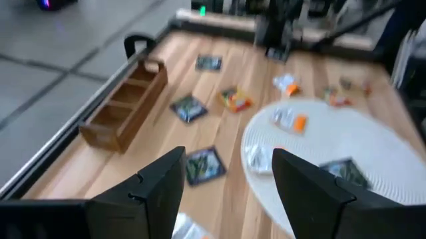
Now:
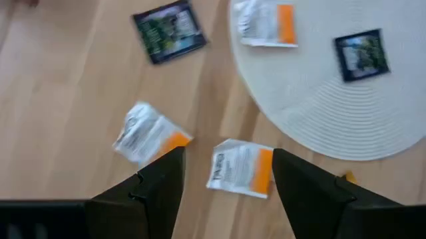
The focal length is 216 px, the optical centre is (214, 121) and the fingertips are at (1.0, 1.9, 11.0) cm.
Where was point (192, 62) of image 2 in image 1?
[217, 184]
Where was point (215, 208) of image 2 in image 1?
out of view
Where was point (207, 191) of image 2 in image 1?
out of view
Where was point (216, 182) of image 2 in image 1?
out of view
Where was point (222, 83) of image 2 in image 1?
[239, 198]
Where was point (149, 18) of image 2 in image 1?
[189, 158]
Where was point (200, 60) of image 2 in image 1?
[222, 182]
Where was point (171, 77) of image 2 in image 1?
[202, 194]
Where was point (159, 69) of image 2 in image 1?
[194, 189]
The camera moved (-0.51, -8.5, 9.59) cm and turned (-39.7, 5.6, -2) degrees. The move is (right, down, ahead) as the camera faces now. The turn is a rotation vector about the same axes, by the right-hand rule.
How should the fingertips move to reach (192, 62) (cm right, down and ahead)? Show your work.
Same point in image 1: (217, 184)
Lens distortion: small
Corrected for the turn = (217, 184) rotated by (39.7, -5.6, 2) degrees = (195, 27)
Disparity in y = 27 - 62 = -35 px
Pixels from centre = 27 - 121 = -94 px
Depth = (focal length * move down - pixels from centre * move ahead) / disparity = (216 * (-8.5) - (-94) * 9.59) / (-35) = (-1836 - (-901.46)) / (-35) = -934.54 / (-35) = 26.7 cm
Right of the camera = (x - centre x) * depth / focal length = (192 - 214) * 26.7 / 216 = -2.7 cm
Down from the camera = (y - centre y) * depth / focal length = (62 - 121) * 26.7 / 216 = -7.3 cm
From the fingertips = (right, down, depth) - fingertips = (-2.7, -7.3, 26.7) - (1.0, 1.9, 11.0) = (-3.7, -9.2, 15.7) cm
Between the fingers? no
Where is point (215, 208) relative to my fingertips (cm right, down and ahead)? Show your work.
Same point in image 1: out of view, so can't triangulate
Estimated depth ~ 26.3 cm
Right of the camera = (x - centre x) * depth / focal length = (215 - 214) * 26.3 / 216 = 0.1 cm
Down from the camera = (y - centre y) * depth / focal length = (208 - 121) * 26.3 / 216 = 10.6 cm
From the fingertips = (right, down, depth) - fingertips = (0.1, 10.6, 26.3) - (1.0, 1.9, 11.0) = (-0.9, 8.7, 15.3) cm
Between the fingers? no
